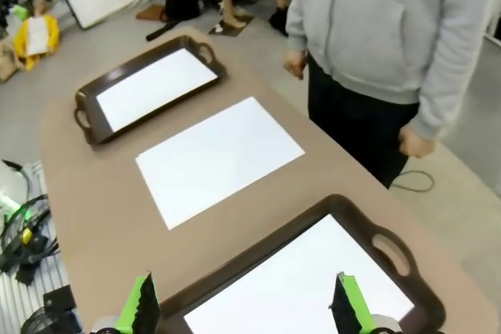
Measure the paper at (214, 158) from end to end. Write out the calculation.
True span ≈ 30.3 cm
Endpoints: (152, 194), (277, 123)
Apparent span = √((277 − 152)² + (194 − 123)²) = 144 px
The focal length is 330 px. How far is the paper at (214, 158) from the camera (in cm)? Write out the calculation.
Distance from the camera = focal length × true span / apparent span = 330 × 30.3 / 144 = 69.4 cm
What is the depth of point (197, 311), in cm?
48.8
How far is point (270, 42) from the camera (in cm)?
240.1
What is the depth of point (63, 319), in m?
0.636
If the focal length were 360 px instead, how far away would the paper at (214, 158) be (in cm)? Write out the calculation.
Distance from the camera = focal length × true span / apparent span = 360 × 30.3 / 144 = 75.8 cm
